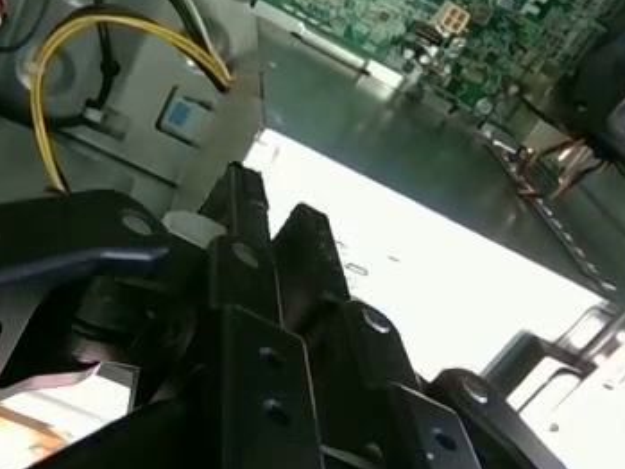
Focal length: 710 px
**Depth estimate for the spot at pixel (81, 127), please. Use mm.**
It's roughly 359 mm from the lens.

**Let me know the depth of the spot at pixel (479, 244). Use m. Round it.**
The depth is 0.24 m.

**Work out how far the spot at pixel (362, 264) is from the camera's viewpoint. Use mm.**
I'd say 238 mm.

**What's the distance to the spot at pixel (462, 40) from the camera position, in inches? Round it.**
Approximately 14 in.

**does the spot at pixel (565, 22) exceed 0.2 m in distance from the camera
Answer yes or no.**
yes

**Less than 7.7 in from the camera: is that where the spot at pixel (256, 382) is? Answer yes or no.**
yes

